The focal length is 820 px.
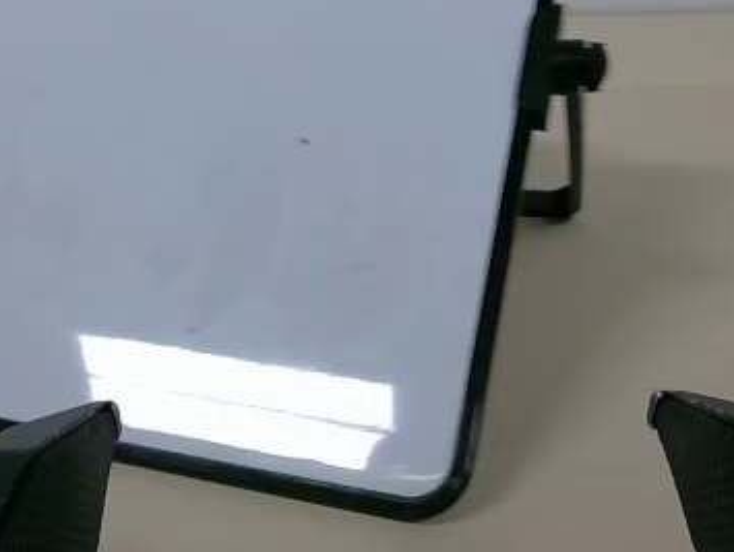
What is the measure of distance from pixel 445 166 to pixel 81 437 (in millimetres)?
171

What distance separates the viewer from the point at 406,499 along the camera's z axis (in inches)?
8.17

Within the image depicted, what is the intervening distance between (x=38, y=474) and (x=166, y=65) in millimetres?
234

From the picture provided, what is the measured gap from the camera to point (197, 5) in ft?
0.96

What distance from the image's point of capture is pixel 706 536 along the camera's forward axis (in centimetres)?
9.3

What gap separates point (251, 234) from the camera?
0.816 feet

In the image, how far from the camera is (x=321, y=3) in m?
0.28

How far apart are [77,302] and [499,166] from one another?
136mm

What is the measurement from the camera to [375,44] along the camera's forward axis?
267 mm

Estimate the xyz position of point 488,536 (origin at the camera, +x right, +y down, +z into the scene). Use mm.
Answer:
(31, 66, 205)

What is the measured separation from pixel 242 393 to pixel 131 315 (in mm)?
47

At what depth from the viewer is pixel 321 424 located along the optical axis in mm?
221

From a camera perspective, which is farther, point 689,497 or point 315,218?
point 315,218

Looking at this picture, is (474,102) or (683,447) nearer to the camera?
(683,447)

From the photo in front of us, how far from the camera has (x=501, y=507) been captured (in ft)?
0.70

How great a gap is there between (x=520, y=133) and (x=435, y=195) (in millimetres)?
30

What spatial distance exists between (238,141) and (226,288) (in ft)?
0.17

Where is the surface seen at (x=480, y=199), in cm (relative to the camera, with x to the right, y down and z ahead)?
(3.2, -2.1, 23.6)

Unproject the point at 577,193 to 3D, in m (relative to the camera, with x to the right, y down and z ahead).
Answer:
(0.078, -0.030, 0.314)

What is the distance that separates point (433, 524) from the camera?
0.21m
